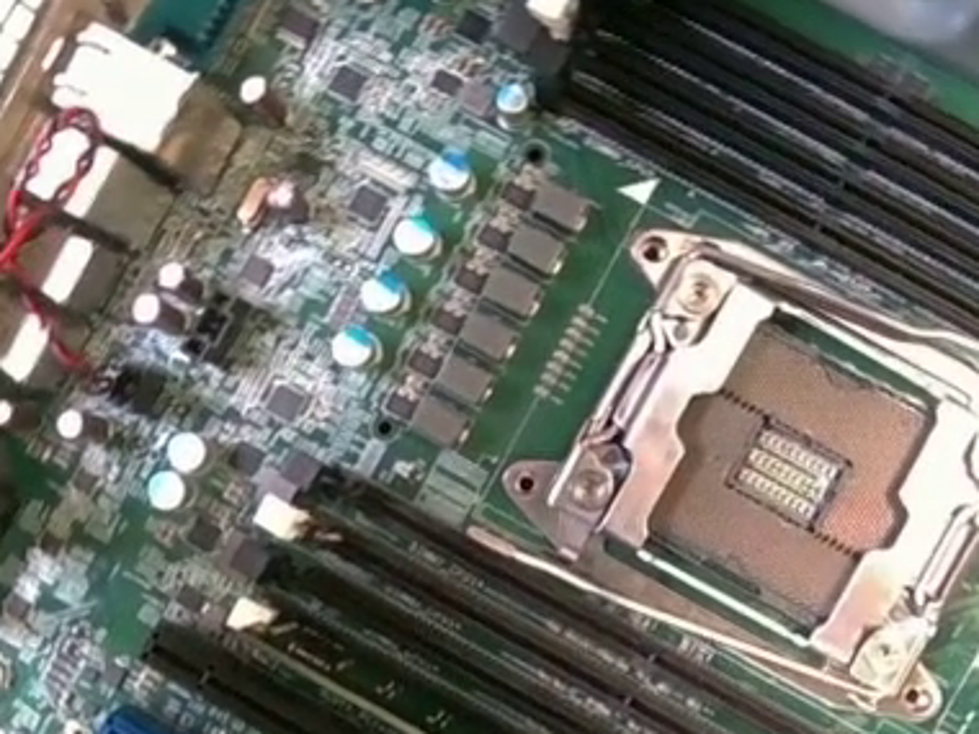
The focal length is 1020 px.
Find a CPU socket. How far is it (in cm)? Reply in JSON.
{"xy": [779, 475], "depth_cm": 21.2}
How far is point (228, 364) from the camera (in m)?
0.218
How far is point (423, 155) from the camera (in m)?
0.217
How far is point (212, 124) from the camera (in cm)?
20.5
